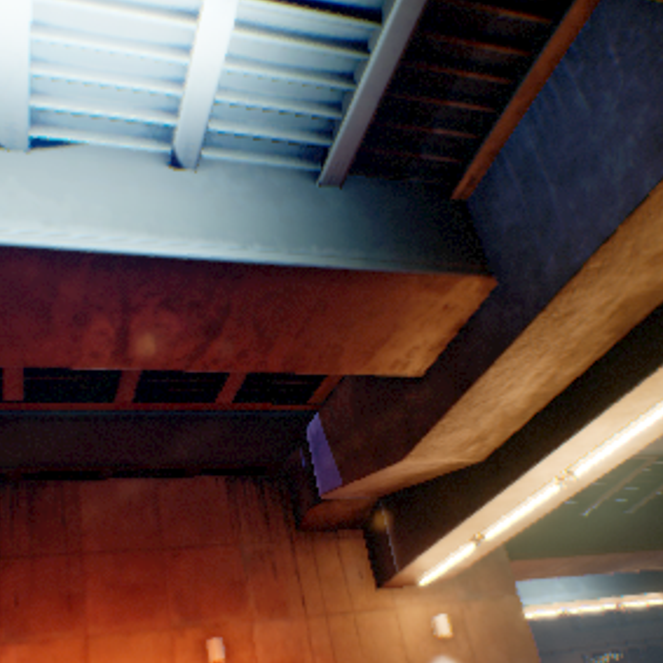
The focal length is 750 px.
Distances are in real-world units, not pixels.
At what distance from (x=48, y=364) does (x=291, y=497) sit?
24.6ft

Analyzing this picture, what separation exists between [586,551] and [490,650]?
26.1 ft

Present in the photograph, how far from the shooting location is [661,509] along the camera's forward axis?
77.0ft

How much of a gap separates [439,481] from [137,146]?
7.42m

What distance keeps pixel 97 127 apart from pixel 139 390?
5.60 meters

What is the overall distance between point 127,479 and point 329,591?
4.54m

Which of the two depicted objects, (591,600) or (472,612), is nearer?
(472,612)

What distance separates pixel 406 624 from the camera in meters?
14.4

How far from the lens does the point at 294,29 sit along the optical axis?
7930mm

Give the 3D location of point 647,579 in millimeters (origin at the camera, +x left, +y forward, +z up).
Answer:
(-12131, 28563, -9678)

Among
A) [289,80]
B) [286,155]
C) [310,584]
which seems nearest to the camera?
[289,80]

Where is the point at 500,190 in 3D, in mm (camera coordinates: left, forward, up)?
(-1944, 9283, 1560)

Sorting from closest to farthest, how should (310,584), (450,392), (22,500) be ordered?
1. (450,392)
2. (22,500)
3. (310,584)

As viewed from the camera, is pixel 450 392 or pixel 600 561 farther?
pixel 600 561

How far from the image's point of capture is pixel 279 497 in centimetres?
1509

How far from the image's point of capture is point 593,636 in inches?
1769

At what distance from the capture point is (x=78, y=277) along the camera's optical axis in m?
7.68

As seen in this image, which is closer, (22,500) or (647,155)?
(647,155)

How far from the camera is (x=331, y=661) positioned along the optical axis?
43.8 feet

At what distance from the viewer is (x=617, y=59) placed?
7736 mm

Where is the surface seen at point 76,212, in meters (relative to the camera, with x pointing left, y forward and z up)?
(2.58, 7.63, 1.15)

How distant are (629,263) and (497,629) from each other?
9.76m

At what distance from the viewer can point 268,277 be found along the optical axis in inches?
328
